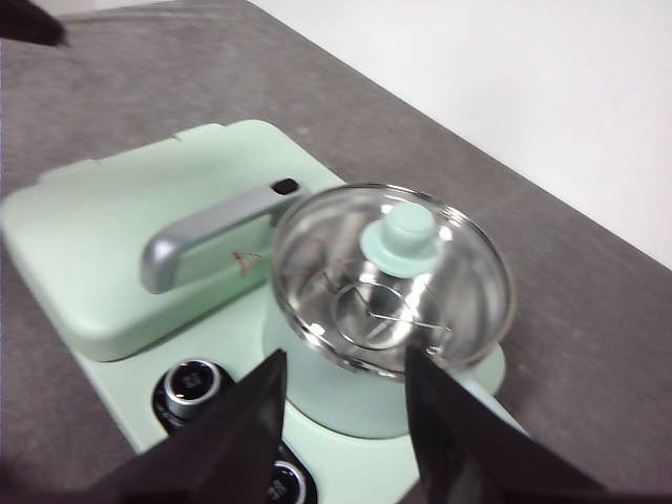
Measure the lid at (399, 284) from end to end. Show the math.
Physical size ~ 15.4 cm
Endpoints: (273, 252), (512, 313)
Size in pixels = sqrt((512 - 273)**2 + (313 - 252)**2) = 247 px
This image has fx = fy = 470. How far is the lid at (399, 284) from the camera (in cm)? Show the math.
Depth = focal length * physical size / size in pixels = 470 * 15.4 / 247 = 29.3 cm
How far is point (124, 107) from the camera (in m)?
0.615
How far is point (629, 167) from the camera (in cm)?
57.9
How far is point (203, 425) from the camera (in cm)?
8.3
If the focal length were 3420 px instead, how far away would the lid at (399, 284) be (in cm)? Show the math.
Depth = focal length * physical size / size in pixels = 3420 * 15.4 / 247 = 213.2 cm
